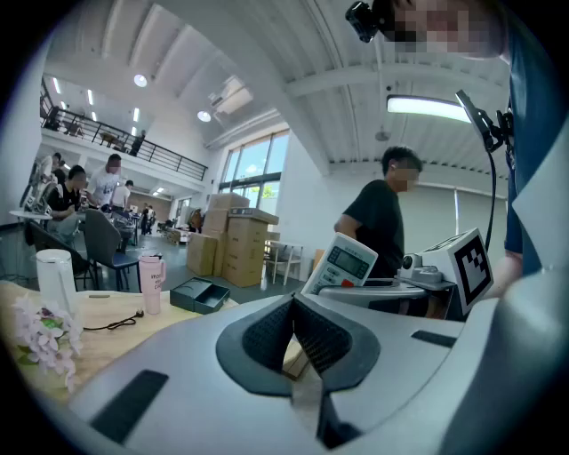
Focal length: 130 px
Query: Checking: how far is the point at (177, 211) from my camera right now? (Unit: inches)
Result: 246.8 in
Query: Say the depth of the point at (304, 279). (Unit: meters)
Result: 2.752 m
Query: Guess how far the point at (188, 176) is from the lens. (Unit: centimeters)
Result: 477.3 cm
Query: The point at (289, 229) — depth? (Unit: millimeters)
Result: 3089 mm
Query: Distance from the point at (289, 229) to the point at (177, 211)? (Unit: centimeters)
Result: 708.2 cm
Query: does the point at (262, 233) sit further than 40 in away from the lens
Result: Yes
